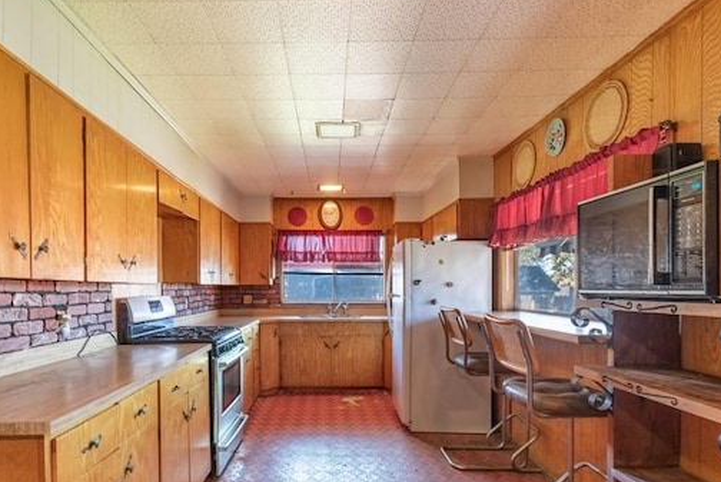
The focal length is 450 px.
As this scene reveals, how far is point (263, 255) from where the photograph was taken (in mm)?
5647

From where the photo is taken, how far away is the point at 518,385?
7.93 feet

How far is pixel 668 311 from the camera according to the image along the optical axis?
1.32m

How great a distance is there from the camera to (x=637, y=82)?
87.0 inches

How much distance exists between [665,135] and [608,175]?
0.37m

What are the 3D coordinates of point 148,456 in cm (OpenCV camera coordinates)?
(-90, 93, 191)

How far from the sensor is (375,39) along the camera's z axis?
2193mm

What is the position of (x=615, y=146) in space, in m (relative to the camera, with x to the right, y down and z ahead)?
(1.33, -0.49, 2.29)

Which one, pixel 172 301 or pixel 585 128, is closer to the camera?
pixel 585 128

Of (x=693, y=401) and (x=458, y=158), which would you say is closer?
(x=693, y=401)

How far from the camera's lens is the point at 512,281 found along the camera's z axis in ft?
12.9

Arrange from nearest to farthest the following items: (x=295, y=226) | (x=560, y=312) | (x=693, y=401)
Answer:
(x=693, y=401) → (x=560, y=312) → (x=295, y=226)

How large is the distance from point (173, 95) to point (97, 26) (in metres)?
0.73

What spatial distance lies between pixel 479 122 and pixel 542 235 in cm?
95

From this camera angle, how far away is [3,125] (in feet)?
5.24

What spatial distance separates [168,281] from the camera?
3781 millimetres

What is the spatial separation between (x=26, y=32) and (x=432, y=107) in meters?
2.13

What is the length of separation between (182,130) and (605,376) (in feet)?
10.6

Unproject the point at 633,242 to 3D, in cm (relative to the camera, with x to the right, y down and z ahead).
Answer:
(97, 1, 153)

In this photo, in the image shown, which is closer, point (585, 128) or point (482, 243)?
point (585, 128)

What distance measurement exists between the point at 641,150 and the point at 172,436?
2642mm

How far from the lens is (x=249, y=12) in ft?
6.56

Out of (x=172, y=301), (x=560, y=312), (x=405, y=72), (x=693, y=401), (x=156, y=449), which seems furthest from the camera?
(x=172, y=301)
